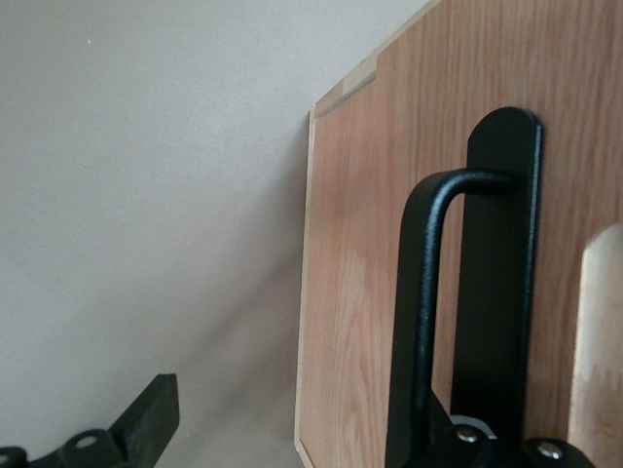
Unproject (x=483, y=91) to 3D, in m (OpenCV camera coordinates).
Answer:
(0.061, -0.053, 0.135)

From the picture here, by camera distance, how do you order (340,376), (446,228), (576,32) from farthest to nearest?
(340,376), (446,228), (576,32)

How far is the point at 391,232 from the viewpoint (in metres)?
0.192

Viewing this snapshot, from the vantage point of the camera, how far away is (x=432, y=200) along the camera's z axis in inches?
4.20

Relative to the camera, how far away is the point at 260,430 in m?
0.361

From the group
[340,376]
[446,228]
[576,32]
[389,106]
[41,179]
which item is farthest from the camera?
[41,179]

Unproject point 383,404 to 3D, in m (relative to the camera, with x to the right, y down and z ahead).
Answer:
(0.035, 0.083, 0.189)

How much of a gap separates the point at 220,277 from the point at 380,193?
18.6 centimetres

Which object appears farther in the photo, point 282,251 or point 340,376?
point 282,251

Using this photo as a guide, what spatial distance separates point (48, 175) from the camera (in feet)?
0.957

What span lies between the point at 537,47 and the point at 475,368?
10.3 centimetres

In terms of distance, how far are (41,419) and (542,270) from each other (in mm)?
374

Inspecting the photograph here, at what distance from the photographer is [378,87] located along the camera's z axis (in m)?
0.217

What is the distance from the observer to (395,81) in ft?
0.644

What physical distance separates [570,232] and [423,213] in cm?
4.0

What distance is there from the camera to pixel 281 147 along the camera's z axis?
0.341 meters

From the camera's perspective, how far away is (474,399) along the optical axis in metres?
0.123

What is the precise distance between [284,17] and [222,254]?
8.58 inches

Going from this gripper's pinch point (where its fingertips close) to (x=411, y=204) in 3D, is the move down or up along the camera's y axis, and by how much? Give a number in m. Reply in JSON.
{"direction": "up", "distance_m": 0.063}

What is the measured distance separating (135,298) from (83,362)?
66 millimetres

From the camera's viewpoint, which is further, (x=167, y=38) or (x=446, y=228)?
(x=167, y=38)

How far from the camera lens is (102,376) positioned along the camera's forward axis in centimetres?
31.5

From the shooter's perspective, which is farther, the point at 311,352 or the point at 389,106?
the point at 311,352

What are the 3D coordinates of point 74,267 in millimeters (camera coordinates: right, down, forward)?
(-193, 23, 301)

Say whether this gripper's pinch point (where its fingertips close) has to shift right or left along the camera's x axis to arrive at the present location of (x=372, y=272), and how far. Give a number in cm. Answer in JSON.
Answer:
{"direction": "right", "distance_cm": 4.5}

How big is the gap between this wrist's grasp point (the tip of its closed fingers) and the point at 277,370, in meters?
0.212

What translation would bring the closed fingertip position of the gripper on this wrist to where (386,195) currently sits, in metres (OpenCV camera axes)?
(0.050, -0.075, 0.035)
